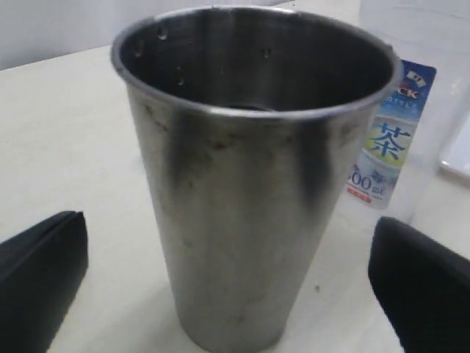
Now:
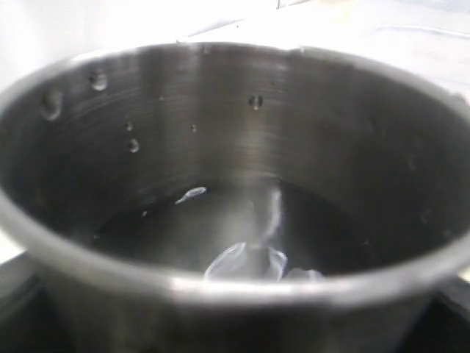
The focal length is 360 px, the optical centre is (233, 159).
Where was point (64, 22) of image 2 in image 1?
out of view
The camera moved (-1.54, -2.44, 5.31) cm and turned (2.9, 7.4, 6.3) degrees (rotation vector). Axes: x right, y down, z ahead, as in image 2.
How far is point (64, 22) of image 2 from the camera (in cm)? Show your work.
In image 1: out of view, so can't triangulate
Depth by eye ≈ 42.6 cm
